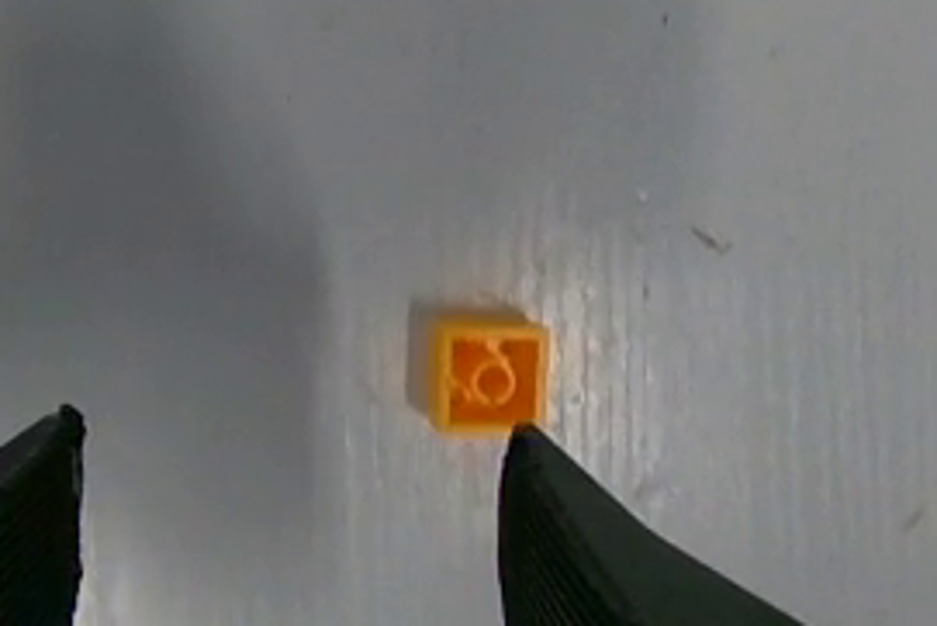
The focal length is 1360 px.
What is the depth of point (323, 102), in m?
0.199
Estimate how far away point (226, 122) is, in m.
0.198
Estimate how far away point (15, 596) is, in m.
0.121
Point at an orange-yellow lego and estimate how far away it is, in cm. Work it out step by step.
Location: (489, 357)
Opposite edges: (430, 375), (548, 375)
Span in pixels = 548 - 430 = 118 px
Physical span: about 1.7 cm
Distance from the camera = focal length * physical span / span in pixels = 1360 * 1.7 / 118 = 19.6 cm
